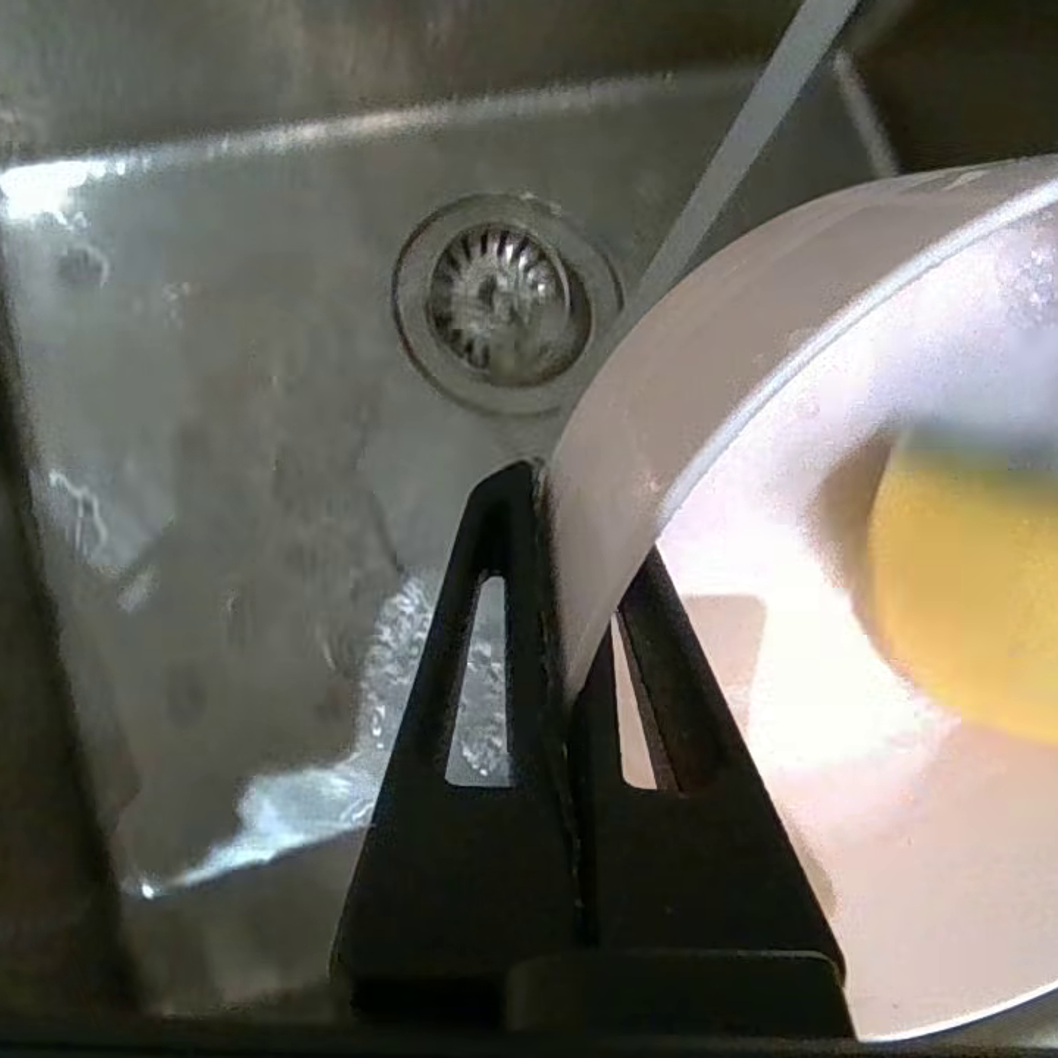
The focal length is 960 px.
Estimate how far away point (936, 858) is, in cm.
15.1
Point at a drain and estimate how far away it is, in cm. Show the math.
Pixel: (506, 291)
Endpoints: (400, 259), (591, 339)
Apparent size = sqrt((591 - 400)^2 + (339 - 259)^2) = 207 px
Physical size: about 10.0 cm
Distance from the camera = focal length * physical size / apparent size = 960 * 10.0 / 207 = 46.4 cm
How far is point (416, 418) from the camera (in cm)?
44.4
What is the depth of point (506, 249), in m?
0.467
